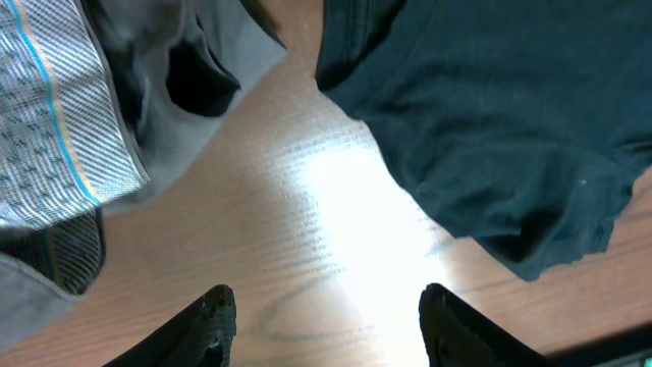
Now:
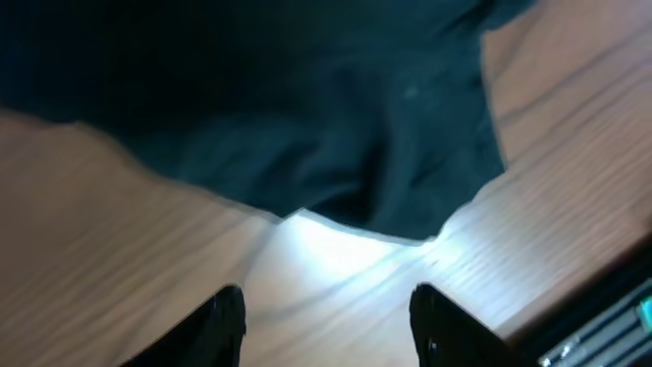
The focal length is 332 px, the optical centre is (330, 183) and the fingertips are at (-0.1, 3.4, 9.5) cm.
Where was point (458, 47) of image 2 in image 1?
[632, 165]
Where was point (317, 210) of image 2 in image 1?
[482, 240]
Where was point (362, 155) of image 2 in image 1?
[529, 213]
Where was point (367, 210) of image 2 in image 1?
[521, 252]
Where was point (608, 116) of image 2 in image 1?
out of view
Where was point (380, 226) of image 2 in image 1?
[521, 266]
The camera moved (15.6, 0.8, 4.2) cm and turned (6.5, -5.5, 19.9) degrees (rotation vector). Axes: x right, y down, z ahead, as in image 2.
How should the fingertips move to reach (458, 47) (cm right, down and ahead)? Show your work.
In image 1: (632, 165)
Lens distortion: small
Corrected for the turn = (632, 165) rotated by (-6.5, 5.5, -19.9) degrees = (668, 87)
Disparity in x = 668 - 458 = 210 px
Pixels from centre = 668 - 330 = 338 px
Depth = (focal length * move right - pixels from centre * move ahead) / disparity = (332 * 15.6 - 338 * 4.2) / 210 = (5179.2 - 1419.6) / 210 = 3759.6 / 210 = 17.9 cm
Right of the camera = (x - centre x) * depth / focal length = (458 - 330) * 17.9 / 332 = 6.9 cm
Down from the camera = (y - centre y) * depth / focal length = (47 - 183) * 17.9 / 332 = -7.3 cm
Offset = (right, down, depth) - fingertips = (6.9, -7.3, 17.9) - (-0.1, 3.4, 9.5) = (7.0, -10.7, 8.4) cm
Is that point where the fingertips would close? no
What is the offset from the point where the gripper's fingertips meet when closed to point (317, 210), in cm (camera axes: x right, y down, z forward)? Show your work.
In image 1: (482, 240)
Lens distortion: small
Corrected for the turn = (482, 240) rotated by (-6.5, 5.5, -19.9) degrees = (543, 217)
Disparity in x = 543 - 317 = 226 px
Pixels from centre = 543 - 330 = 213 px
Depth = (focal length * move right - pixels from centre * move ahead) / disparity = (332 * 15.6 - 213 * 4.2) / 226 = (5179.2 - 894.6) / 226 = 4284.6 / 226 = 19.0 cm
Right of the camera = (x - centre x) * depth / focal length = (317 - 330) * 19.0 / 332 = -0.7 cm
Down from the camera = (y - centre y) * depth / focal length = (210 - 183) * 19.0 / 332 = 1.5 cm
Offset = (right, down, depth) - fingertips = (-0.7, 1.5, 19.0) - (-0.1, 3.4, 9.5) = (-0.6, -1.9, 9.5) cm
Is that point where the fingertips would close? no
